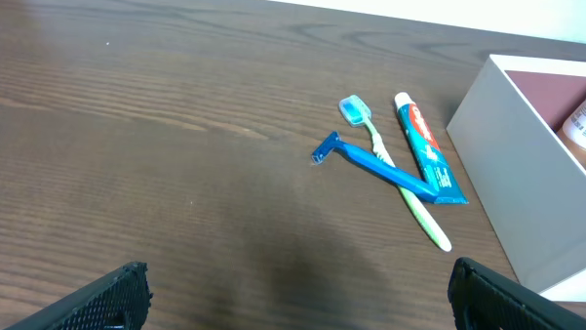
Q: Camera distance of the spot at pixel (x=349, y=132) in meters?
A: Roughly 0.335 metres.
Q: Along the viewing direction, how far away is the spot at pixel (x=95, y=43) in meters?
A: Roughly 0.410 metres.
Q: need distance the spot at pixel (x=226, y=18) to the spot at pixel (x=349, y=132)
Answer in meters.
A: Roughly 0.300 metres.
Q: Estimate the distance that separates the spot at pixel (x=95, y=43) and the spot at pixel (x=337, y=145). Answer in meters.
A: Roughly 0.350 metres.
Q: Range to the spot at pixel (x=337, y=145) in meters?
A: Roughly 0.299 metres.
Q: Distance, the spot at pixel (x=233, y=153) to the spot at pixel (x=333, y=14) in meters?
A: Roughly 0.367 metres.
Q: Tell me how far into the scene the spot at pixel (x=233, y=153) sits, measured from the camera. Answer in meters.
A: Roughly 0.300 metres.
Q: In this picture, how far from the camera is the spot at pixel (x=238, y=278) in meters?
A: Roughly 0.221 metres.
